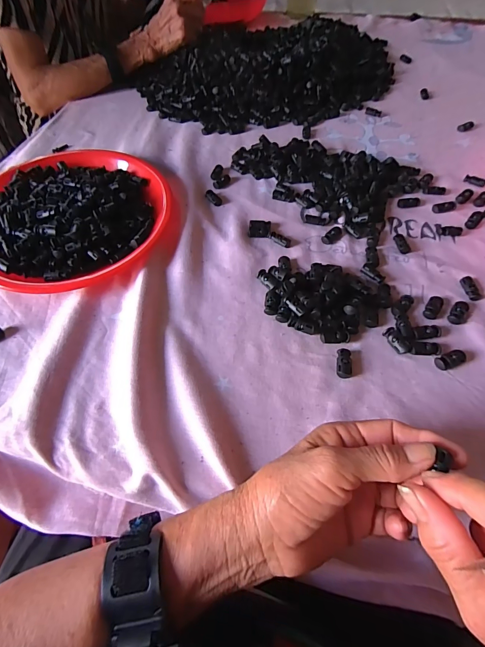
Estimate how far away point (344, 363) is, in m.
0.322
